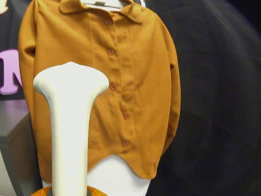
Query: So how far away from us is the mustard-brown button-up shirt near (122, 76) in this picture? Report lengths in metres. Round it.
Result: The depth is 0.39m.
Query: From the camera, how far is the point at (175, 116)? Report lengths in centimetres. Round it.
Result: The camera is 51cm from the point at (175, 116).
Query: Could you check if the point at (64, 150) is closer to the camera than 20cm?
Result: Yes
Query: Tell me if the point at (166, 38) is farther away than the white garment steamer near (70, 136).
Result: Yes
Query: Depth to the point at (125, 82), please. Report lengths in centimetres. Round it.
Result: I'd say 40cm.
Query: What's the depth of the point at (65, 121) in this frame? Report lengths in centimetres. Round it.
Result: 11cm.
